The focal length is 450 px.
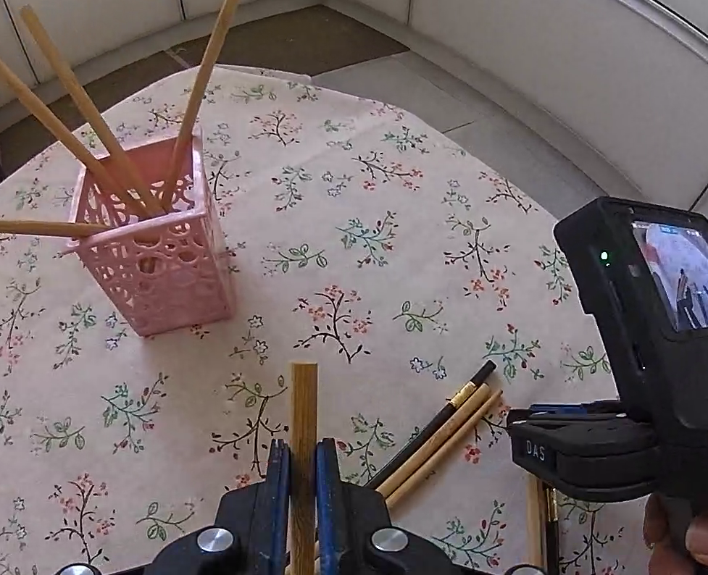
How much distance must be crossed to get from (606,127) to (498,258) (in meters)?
0.573

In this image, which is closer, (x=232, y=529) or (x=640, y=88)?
(x=232, y=529)

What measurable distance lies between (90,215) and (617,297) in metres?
0.253

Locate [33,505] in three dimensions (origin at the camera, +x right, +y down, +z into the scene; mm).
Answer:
(-198, 131, 200)

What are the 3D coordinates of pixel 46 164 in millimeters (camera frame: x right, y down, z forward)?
(-297, -133, 355)

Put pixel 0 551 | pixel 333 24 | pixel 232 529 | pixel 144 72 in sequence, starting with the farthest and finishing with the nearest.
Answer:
pixel 333 24 > pixel 144 72 > pixel 0 551 > pixel 232 529

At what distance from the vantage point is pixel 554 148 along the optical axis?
85.5cm

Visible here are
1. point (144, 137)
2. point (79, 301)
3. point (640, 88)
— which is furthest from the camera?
point (640, 88)

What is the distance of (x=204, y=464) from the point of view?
230mm

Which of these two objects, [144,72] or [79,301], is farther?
[144,72]

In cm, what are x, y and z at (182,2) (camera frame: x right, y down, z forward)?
(-41.0, -75.6, 92.3)

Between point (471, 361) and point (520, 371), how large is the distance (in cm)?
3.5

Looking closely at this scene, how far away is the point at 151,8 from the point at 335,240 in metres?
1.002

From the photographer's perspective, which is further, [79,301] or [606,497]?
[79,301]

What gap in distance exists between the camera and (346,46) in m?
1.034

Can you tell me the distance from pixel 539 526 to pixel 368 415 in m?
0.125

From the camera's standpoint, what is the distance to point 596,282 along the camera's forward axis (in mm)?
138

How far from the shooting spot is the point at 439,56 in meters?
0.969

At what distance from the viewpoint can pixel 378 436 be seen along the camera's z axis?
0.248m

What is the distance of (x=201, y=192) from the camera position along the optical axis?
0.682 ft

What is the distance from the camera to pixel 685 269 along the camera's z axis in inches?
4.99

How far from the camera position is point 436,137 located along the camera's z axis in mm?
402

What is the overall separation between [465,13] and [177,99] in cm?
69.2
